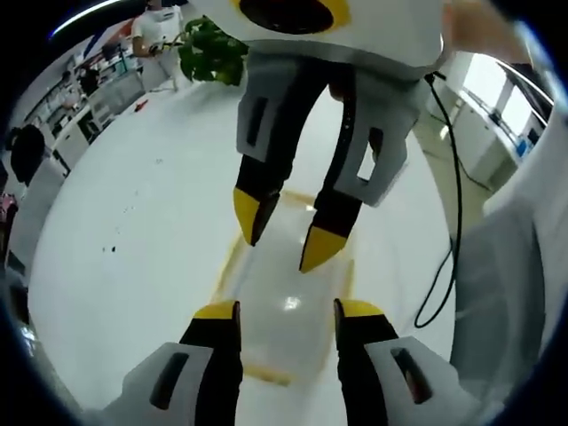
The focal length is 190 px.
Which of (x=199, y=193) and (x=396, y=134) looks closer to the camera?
(x=396, y=134)

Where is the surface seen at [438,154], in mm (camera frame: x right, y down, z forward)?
(1728, -678, 1580)

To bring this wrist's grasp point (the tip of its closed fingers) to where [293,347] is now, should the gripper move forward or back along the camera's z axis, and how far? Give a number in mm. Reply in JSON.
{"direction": "forward", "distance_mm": 53}

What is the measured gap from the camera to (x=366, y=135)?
7.1 cm

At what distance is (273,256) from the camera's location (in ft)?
0.775

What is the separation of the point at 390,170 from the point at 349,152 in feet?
0.068

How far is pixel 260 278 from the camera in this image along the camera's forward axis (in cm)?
22.0

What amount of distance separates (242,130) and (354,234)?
0.212m

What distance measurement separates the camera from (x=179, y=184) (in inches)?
11.51

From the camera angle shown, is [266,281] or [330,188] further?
[266,281]

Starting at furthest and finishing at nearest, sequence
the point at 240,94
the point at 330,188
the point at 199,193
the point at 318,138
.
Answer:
the point at 240,94 > the point at 318,138 > the point at 199,193 > the point at 330,188

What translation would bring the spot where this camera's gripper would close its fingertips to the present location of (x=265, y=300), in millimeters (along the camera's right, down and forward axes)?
(-25, 52, 82)

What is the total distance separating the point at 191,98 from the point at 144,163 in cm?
32.0

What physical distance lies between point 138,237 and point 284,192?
10.12 inches

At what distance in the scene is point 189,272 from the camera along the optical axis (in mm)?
216

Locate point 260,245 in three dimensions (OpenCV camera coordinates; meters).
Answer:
(-0.037, 0.041, 0.243)

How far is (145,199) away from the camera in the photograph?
0.273m

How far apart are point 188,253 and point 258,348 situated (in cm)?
15.4

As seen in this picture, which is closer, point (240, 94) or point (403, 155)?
point (403, 155)

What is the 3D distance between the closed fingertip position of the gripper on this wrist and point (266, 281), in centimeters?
10.2

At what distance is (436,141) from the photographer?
5.703ft

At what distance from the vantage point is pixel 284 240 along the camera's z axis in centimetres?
24.8

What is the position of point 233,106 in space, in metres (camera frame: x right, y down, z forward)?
(-0.149, -0.289, 0.437)

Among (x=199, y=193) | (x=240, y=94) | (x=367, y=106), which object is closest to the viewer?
(x=367, y=106)

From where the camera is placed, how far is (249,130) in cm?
9.7

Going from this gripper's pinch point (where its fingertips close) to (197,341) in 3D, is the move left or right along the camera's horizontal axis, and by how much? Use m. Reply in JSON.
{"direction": "left", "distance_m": 0.037}

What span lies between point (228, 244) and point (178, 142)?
0.290 m
